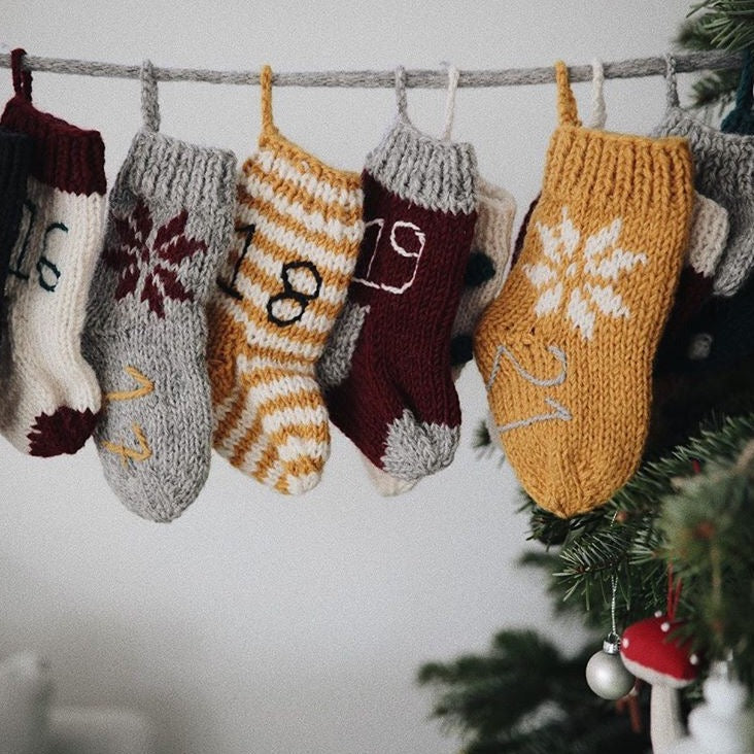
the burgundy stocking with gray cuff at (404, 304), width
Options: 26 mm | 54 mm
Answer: 54 mm
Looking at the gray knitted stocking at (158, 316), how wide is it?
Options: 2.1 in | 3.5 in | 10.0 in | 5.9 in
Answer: 2.1 in
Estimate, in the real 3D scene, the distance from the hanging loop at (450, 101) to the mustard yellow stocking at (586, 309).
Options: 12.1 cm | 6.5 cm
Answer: 12.1 cm
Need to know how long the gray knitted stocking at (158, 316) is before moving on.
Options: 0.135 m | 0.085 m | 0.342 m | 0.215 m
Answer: 0.215 m
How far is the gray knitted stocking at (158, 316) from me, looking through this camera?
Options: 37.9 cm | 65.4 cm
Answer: 65.4 cm
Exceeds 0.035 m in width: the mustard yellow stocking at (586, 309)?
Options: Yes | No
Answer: Yes
